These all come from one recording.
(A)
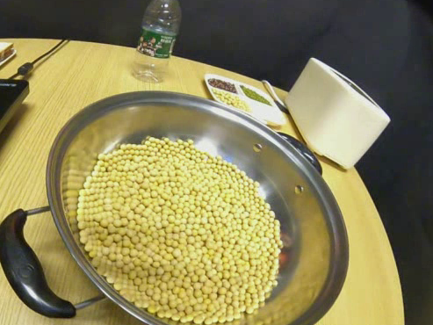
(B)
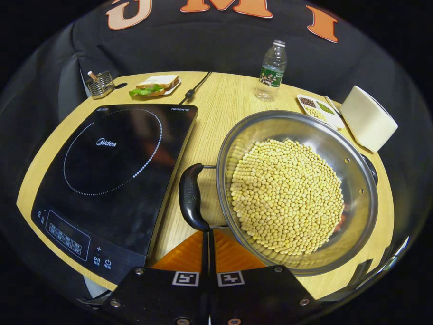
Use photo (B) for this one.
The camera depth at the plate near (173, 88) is 15.3 inches.
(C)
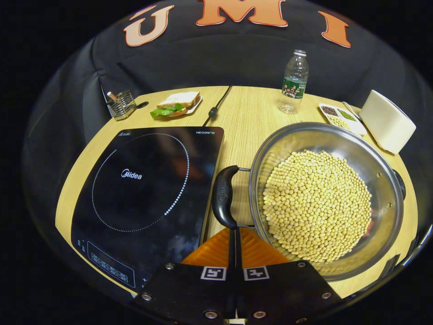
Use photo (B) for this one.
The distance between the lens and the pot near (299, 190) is 8.4 inches.
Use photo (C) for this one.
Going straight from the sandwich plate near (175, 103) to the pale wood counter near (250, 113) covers 8.0 inches.
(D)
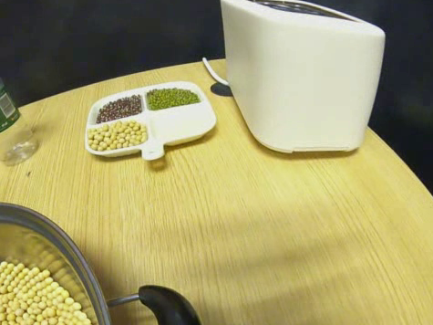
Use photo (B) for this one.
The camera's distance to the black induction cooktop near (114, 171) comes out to 6.7 inches.
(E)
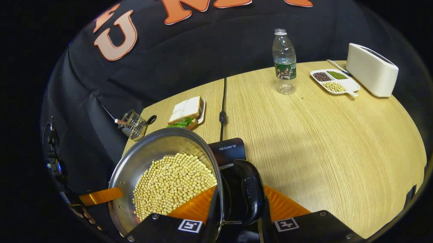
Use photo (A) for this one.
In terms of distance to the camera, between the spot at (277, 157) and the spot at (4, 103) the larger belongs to the spot at (277, 157).
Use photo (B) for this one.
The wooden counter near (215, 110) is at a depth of 13.7 inches.
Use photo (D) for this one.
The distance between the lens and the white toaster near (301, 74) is 8.4 inches.
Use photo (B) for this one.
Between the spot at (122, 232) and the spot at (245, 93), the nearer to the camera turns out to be the spot at (122, 232).
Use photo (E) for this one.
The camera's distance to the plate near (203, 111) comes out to 14.2 inches.
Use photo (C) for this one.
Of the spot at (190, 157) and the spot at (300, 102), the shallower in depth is the spot at (190, 157).
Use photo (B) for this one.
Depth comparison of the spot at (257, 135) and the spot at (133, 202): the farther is the spot at (257, 135).
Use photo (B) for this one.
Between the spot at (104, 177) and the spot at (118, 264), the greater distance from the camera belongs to the spot at (104, 177).
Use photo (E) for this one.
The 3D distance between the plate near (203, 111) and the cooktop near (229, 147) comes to 6.7 inches.
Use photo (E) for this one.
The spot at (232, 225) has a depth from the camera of 3.3 inches.
